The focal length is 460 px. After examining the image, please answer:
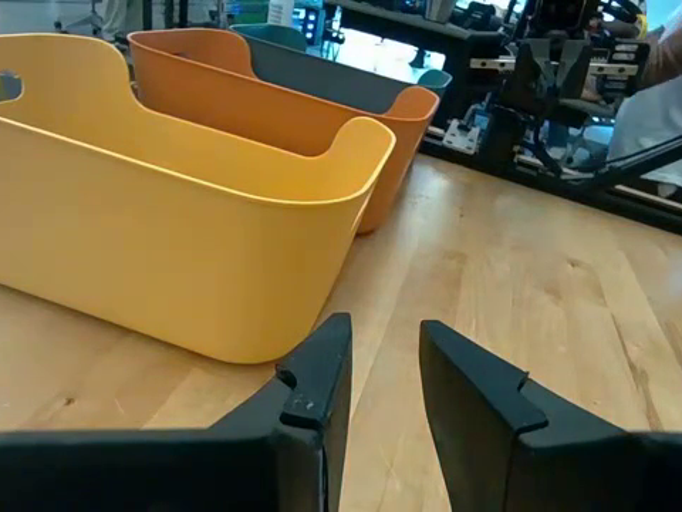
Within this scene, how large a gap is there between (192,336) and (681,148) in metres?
0.728

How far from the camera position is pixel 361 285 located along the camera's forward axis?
0.350 meters

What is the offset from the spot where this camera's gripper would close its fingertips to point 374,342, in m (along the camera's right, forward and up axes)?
(0.008, 0.189, -0.036)

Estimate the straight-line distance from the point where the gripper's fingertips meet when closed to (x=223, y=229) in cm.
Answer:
12.0

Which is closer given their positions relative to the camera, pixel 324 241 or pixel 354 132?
pixel 324 241

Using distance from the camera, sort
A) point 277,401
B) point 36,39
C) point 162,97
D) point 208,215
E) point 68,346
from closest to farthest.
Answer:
point 277,401, point 208,215, point 68,346, point 36,39, point 162,97

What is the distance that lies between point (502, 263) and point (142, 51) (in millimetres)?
363

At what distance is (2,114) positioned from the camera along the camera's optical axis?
1.084 feet

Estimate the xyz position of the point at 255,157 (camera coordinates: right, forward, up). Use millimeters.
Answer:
(-70, 380, 81)

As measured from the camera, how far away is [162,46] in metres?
0.461

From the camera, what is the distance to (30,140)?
7.94 inches

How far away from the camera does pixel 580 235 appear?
0.519 meters

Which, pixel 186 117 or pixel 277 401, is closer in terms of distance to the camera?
pixel 277 401

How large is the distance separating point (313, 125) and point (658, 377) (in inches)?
12.72

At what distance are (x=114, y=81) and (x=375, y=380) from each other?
31.6 cm

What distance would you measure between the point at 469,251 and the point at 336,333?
0.359m

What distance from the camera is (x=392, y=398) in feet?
0.860

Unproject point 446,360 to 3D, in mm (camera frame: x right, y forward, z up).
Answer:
(19, 83, -19)

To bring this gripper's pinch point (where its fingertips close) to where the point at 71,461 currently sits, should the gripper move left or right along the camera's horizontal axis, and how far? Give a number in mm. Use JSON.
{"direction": "left", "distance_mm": 34}

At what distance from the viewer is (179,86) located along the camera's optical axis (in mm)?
389

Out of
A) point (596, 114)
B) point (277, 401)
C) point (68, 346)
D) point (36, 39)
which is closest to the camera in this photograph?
point (277, 401)

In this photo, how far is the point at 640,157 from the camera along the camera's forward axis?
0.646 meters

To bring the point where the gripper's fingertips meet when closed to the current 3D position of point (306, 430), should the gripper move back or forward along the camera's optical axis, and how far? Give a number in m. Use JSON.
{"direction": "back", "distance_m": 0.051}

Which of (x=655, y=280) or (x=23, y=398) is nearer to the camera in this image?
(x=23, y=398)

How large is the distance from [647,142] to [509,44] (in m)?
0.386

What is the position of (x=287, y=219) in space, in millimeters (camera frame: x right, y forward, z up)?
(-23, 203, 16)

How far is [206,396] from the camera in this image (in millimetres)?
239
